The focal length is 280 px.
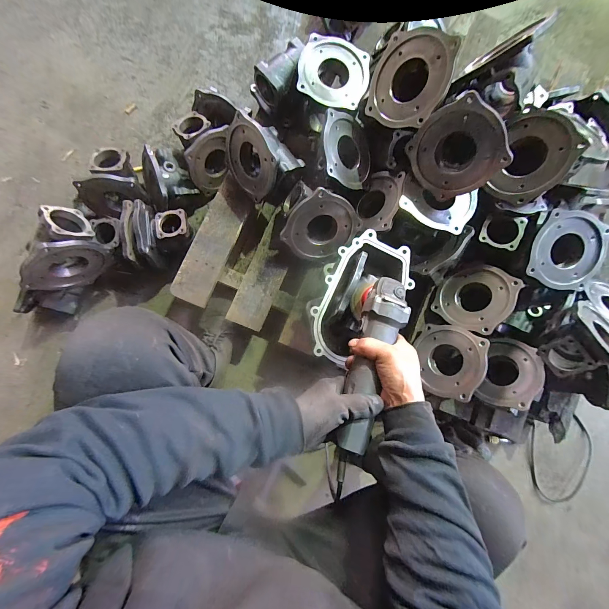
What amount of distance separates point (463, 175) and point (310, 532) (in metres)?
0.664

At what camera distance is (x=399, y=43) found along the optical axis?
53.9cm

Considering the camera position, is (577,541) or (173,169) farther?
(577,541)

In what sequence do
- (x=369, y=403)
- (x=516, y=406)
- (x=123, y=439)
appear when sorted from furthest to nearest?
(x=516, y=406), (x=369, y=403), (x=123, y=439)

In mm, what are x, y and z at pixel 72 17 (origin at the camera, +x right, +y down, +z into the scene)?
(-656, -812, 799)

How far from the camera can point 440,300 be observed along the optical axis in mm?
692

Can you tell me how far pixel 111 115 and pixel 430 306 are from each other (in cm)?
103.5

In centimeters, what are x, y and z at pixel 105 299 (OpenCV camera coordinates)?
(-55.2, -1.5, 78.4)

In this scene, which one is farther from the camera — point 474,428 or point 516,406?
point 474,428

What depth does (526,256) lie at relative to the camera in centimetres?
59.3

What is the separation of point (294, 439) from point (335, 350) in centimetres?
22.3

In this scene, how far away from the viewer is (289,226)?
0.616m

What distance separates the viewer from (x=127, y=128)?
0.812 metres

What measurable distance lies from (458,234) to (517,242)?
140 millimetres

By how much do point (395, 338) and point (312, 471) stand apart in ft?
1.763

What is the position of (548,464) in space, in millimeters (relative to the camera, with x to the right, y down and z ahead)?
(693, 454, 802)

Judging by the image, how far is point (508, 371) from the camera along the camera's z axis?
2.101 ft

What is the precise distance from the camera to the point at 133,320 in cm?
32.1

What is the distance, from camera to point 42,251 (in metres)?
0.552

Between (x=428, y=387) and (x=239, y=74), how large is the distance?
3.355 feet

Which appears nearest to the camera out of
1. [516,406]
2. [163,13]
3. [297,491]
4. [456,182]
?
[456,182]

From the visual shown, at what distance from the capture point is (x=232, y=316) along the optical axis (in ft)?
2.199

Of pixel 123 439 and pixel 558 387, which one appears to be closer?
pixel 123 439
